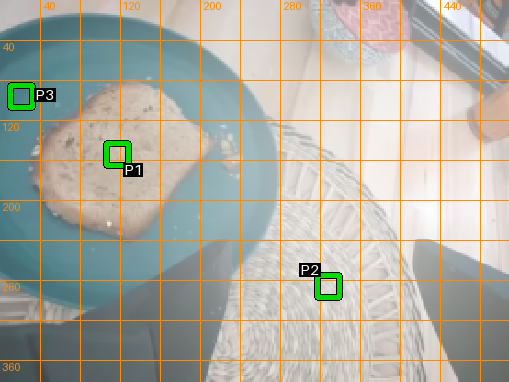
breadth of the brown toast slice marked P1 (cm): 10.7
